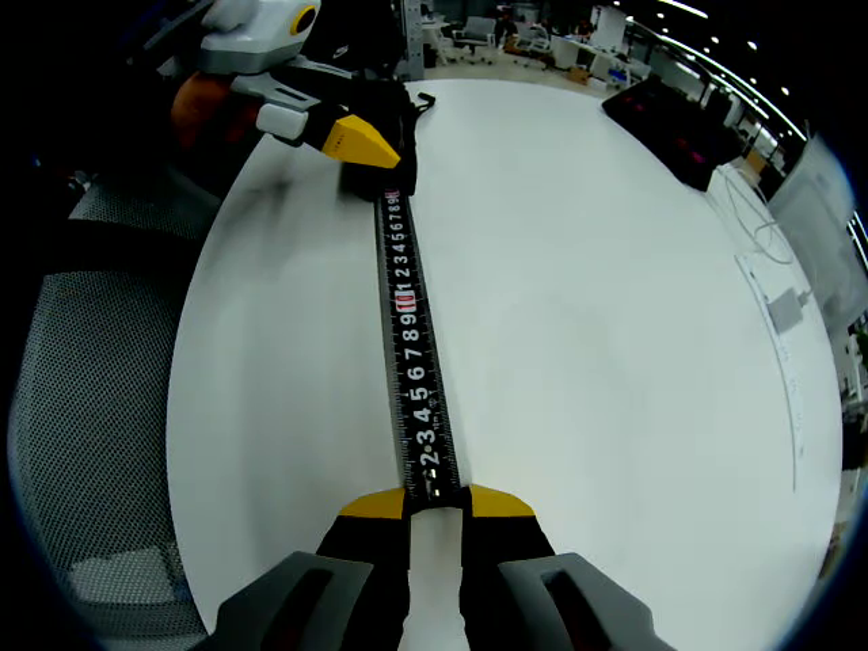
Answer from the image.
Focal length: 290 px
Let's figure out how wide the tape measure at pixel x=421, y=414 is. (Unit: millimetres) approximately 23mm
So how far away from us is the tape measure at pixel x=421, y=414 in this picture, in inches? approximately 4.6in
